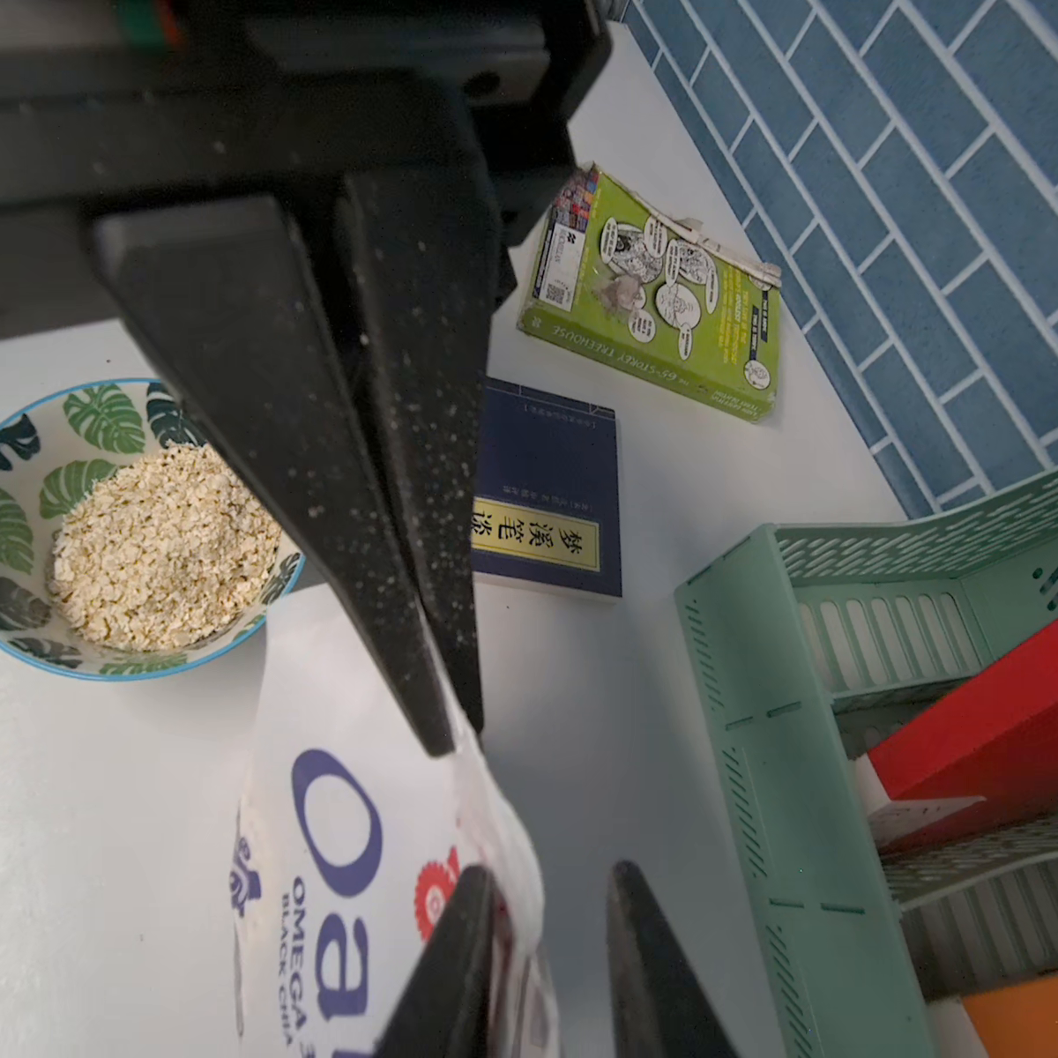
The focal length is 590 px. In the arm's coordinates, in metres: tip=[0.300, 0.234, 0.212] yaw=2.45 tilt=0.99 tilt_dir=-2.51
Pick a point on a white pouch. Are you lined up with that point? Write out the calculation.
White pouch: at (336, 935)
Where the gripper would land if it went straight down: (375, 881)
Offset right in the picture: about -0.025 m
Offset up in the picture: about -0.009 m
Picture right, in the arm's axes = (cos(yaw), sin(yaw)) = (cos(2.45), sin(2.45)) = (-0.770, 0.638)
Picture up, in the arm's axes = (-sin(yaw), cos(yaw)) = (-0.638, -0.770)
Move = offset right * picture right + offset up * picture up = -0.025 * (-0.770, 0.638) + (-0.009) * (-0.638, -0.770) = (0.025, -0.009) m
Target = tip + move = (0.300, 0.234) + (0.025, -0.009) = (0.325, 0.225) m
Length of the move = sqrt(0.025^2 + (-0.009)^2) = 0.027 m
Lined up (within 0.02 m)? 0.027 >= 0.02, so no
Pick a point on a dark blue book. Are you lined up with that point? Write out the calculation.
Dark blue book: at (547, 482)
Where the gripper would land if it went straight down: (375, 881)
Offset right in the picture: about 0.077 m
Offset up in the picture: about 0.209 m
Picture right, in the arm's axes = (cos(yaw), sin(yaw)) = (cos(2.45), sin(2.45)) = (-0.770, 0.638)
Picture up, in the arm's axes = (-sin(yaw), cos(yaw)) = (-0.638, -0.770)
Move = offset right * picture right + offset up * picture up = 0.077 * (-0.770, 0.638) + 0.209 * (-0.638, -0.770) = (-0.193, -0.112) m
Target = tip + move = (0.300, 0.234) + (-0.193, -0.112) = (0.107, 0.122) m
Length of the move = sqrt((-0.193)^2 + (-0.112)^2) = 0.223 m
Lined up (within 0.02 m)? 0.223 >= 0.02, so no
